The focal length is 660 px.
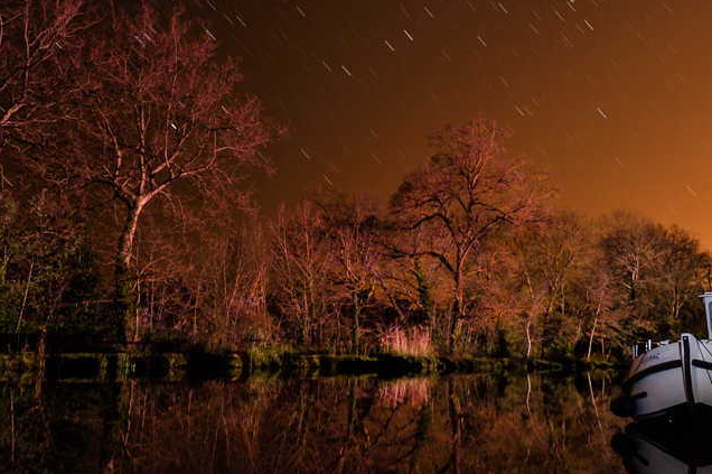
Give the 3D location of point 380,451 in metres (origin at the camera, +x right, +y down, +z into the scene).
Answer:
(0.30, 2.61, 8.30)

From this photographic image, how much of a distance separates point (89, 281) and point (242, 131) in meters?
7.22

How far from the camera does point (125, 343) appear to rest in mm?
20594

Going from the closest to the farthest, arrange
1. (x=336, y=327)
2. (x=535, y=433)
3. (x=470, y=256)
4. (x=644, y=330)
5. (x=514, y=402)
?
(x=535, y=433), (x=514, y=402), (x=336, y=327), (x=470, y=256), (x=644, y=330)

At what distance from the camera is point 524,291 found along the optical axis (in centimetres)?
3758

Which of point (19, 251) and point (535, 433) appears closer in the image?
point (535, 433)

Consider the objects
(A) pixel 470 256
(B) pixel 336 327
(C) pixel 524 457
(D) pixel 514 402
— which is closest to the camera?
(C) pixel 524 457

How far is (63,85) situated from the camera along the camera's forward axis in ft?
72.7

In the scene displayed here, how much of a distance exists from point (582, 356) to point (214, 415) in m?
37.0

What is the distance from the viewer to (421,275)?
113ft

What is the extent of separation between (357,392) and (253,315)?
1032 cm

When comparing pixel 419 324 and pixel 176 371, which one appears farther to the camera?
pixel 419 324

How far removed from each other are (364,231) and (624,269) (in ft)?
76.3

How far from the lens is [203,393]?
45.9 feet

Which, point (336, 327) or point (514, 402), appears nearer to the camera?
point (514, 402)

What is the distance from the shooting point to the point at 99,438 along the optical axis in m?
8.00

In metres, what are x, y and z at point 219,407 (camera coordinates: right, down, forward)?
(-2.34, 2.92, 11.68)

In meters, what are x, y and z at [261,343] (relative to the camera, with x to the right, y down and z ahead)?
(-3.37, 3.77, 23.99)

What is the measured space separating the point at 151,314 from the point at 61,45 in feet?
34.5

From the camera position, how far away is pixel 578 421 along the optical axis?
1261cm

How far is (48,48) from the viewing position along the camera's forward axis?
21823mm

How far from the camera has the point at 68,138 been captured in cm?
2208

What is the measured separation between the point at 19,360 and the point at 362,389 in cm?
857
